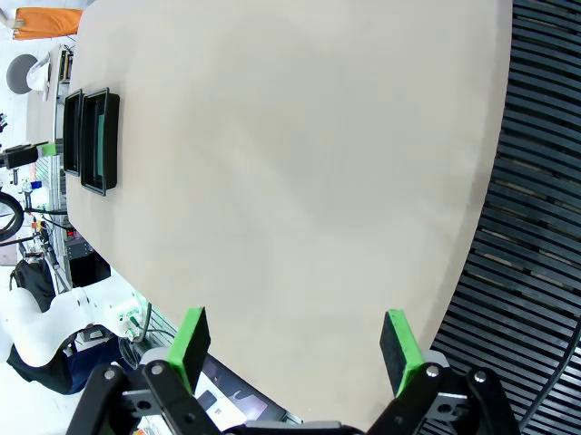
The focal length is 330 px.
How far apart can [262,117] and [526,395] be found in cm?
33.2

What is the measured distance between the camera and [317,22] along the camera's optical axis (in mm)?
244

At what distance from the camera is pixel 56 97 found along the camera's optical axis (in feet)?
4.04

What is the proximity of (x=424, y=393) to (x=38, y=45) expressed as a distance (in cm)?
358.0

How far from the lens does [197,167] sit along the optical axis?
371 mm

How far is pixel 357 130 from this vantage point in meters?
0.24

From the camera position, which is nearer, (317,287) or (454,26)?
(454,26)

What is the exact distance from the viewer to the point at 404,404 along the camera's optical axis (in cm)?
8.4

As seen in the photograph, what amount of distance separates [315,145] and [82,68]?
686 millimetres

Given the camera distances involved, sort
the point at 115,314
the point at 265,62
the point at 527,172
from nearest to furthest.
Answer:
the point at 527,172, the point at 265,62, the point at 115,314

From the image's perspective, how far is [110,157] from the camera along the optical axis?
0.49 metres

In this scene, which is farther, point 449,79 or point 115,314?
point 115,314

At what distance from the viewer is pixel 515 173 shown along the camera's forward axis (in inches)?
6.44

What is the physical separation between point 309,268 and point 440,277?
0.395 ft

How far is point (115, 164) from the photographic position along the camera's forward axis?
508 mm

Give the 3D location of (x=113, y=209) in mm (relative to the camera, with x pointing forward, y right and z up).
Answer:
(550, -334, 31)

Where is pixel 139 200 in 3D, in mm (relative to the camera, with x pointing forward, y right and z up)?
(475, -238, 41)
